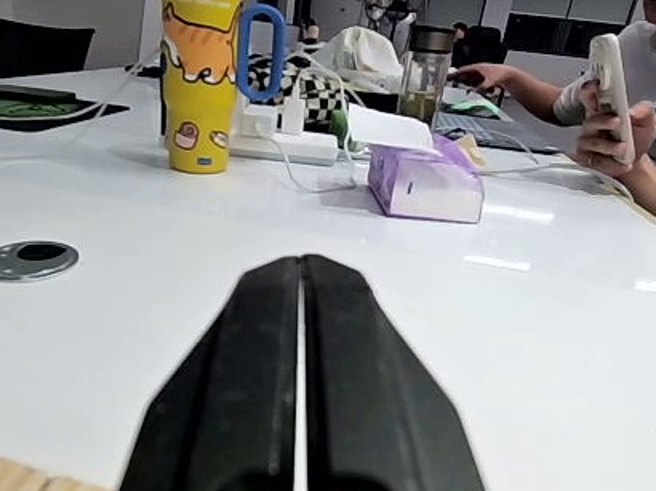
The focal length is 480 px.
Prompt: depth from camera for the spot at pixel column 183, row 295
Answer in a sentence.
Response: The camera sees the spot at pixel column 183, row 295 at a depth of 28.8 cm.

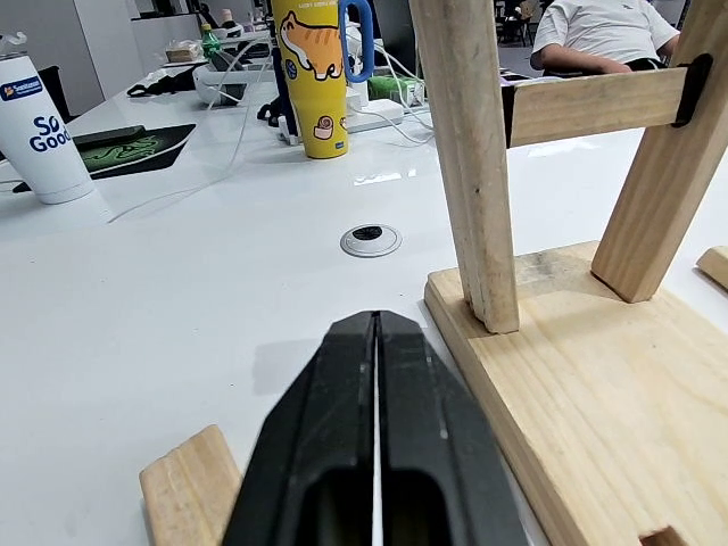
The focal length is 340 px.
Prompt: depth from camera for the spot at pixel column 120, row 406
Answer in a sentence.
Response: The camera sees the spot at pixel column 120, row 406 at a depth of 20.1 cm.

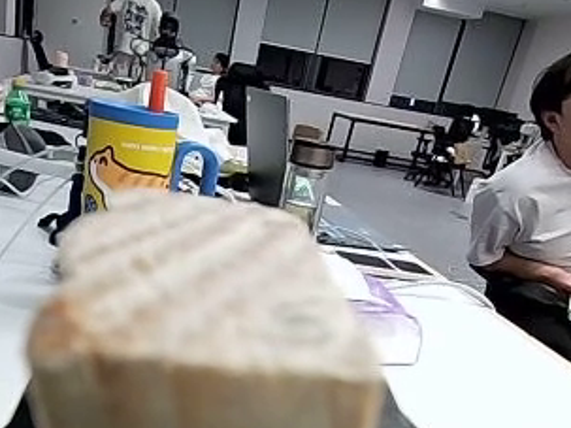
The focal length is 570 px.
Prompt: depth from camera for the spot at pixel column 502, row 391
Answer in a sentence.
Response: The camera sees the spot at pixel column 502, row 391 at a depth of 58.0 cm.

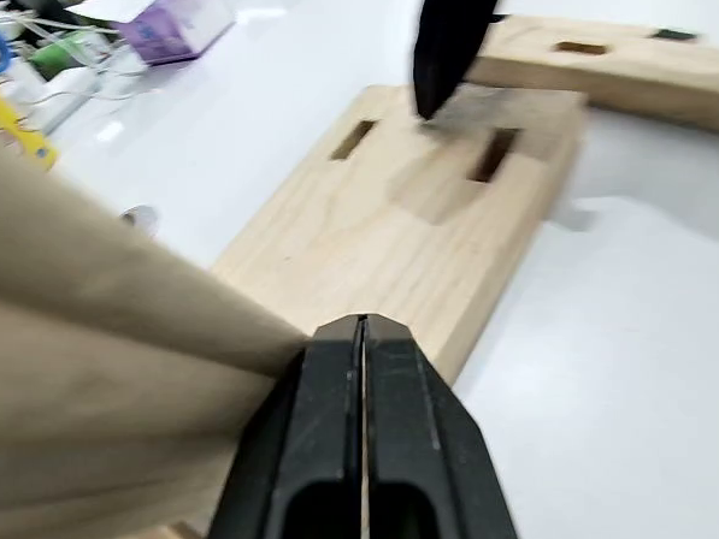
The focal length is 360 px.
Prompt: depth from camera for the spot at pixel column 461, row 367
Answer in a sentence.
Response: The camera sees the spot at pixel column 461, row 367 at a depth of 14.3 cm.

